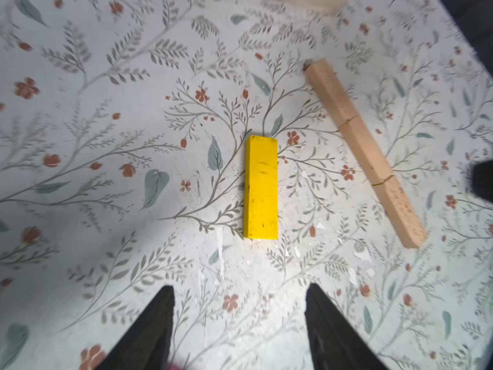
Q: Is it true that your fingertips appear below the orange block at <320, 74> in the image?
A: Yep.
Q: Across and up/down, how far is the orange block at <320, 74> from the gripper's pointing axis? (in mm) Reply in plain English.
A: The sideways and vertical offset from the gripper's axis to the orange block at <320, 74> is 94mm to the right and 59mm up.
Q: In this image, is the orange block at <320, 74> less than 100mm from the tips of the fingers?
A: Nope.
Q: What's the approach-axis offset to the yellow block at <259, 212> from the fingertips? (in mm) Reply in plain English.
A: The axial distance from the jaws to the yellow block at <259, 212> is 100mm.
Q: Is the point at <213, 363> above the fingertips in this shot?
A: Nope.
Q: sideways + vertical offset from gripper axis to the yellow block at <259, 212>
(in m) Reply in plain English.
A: In the end effector's frame, pointing the fingers straight at the yellow block at <259, 212> calls for a shift of 0.019m to the right and 0.036m down.
